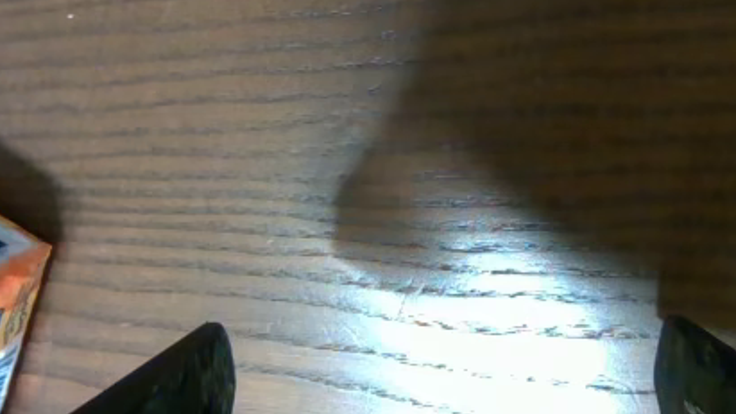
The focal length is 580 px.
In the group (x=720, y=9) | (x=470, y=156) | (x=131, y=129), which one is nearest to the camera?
(x=720, y=9)

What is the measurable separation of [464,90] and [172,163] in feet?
0.217

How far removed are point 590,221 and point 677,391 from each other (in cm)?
3.5

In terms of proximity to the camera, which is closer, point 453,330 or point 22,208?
point 453,330

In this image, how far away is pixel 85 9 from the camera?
126mm

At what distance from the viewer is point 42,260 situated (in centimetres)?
14.4

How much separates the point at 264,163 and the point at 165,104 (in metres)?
0.025

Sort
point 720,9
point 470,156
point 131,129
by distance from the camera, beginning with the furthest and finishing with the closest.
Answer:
1. point 131,129
2. point 470,156
3. point 720,9

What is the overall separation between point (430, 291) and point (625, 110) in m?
0.051

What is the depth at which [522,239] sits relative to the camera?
0.107 metres

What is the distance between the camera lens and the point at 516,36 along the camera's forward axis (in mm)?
96

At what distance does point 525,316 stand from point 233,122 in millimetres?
70

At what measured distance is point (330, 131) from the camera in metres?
0.114

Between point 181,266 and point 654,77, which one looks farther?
point 181,266

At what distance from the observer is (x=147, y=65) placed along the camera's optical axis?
0.125m

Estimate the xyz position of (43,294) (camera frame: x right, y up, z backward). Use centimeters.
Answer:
(-8.0, -2.1, -15.6)

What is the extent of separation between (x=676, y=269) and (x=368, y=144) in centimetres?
6.1

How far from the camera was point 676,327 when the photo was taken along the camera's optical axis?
0.083 meters

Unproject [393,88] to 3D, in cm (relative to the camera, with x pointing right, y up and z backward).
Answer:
(0.5, 2.2, -10.7)

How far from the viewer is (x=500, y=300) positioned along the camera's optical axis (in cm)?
11.2

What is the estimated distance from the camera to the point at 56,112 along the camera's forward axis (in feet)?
0.449

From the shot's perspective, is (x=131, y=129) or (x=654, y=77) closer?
(x=654, y=77)

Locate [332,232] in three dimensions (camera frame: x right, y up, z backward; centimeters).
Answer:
(-0.7, -0.5, -12.1)
